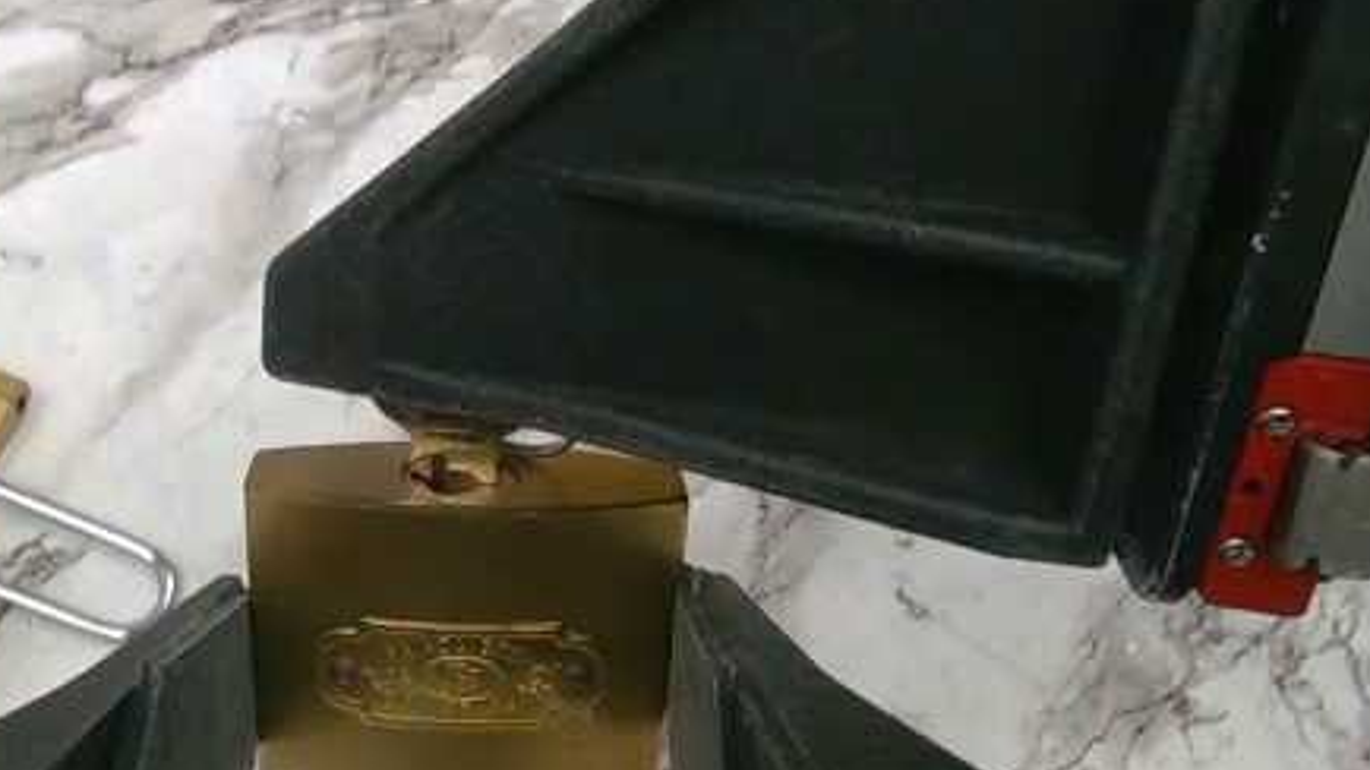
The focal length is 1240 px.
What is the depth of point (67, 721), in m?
0.096
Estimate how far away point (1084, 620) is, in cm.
31.3
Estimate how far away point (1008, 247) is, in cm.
9.7
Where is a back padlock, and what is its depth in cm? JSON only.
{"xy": [465, 591], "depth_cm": 13.0}
